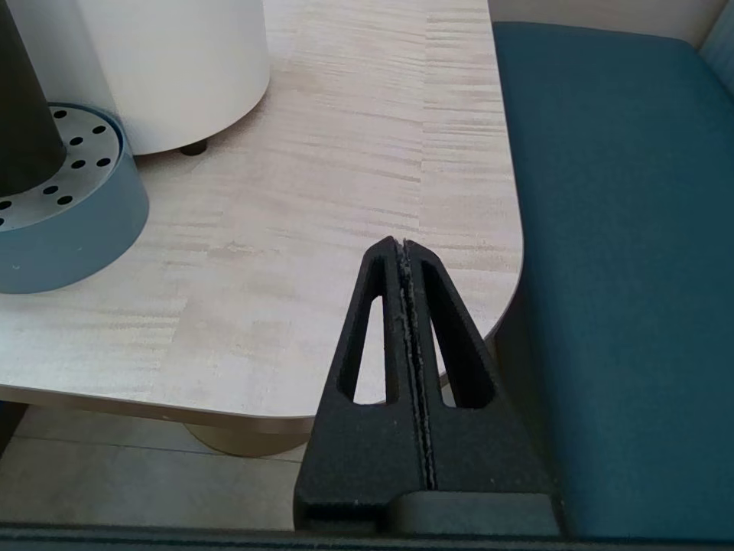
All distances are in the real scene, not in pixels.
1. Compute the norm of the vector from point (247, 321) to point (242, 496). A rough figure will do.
78 cm
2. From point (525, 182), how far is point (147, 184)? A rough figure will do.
63 cm
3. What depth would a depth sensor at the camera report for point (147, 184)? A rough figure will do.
34 cm
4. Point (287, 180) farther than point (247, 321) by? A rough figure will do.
7 cm
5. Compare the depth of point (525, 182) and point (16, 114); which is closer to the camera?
point (16, 114)
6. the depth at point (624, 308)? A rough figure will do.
65 cm
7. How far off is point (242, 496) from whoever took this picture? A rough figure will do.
93 cm
